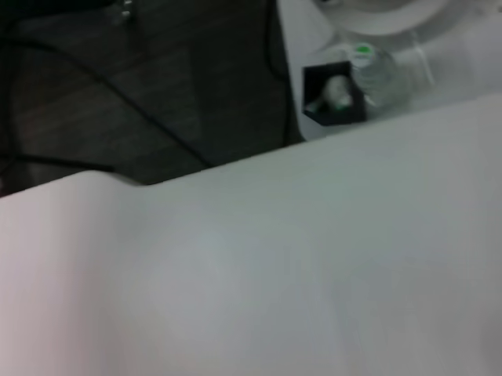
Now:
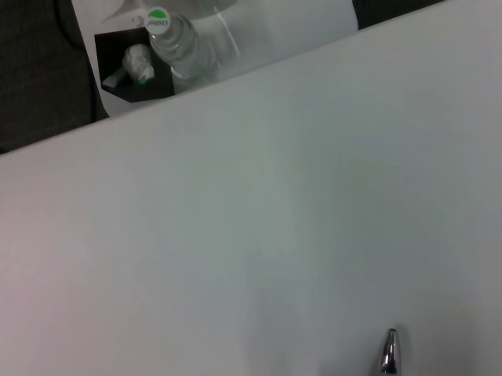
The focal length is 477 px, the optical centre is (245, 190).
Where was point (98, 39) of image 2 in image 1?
[307, 71]
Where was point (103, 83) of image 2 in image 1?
[305, 108]
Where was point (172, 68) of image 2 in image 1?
[368, 97]
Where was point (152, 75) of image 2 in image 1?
[349, 103]
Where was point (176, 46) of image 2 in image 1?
[375, 77]
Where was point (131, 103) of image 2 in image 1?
[325, 127]
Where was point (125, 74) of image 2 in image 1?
[323, 101]
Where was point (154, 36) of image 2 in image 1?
[357, 68]
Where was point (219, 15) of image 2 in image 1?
[418, 48]
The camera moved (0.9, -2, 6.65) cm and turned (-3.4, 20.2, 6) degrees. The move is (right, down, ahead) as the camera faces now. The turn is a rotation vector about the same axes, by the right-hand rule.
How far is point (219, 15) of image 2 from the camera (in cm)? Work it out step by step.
In image 1: (418, 48)
Lens distortion: small
Without the rotation = (418, 48) rotated by (3.4, -20.2, -6) degrees = (228, 17)
Shift in x = 228 - 219 = 9 px, too small to triangulate
Estimated depth ~ 70.7 cm
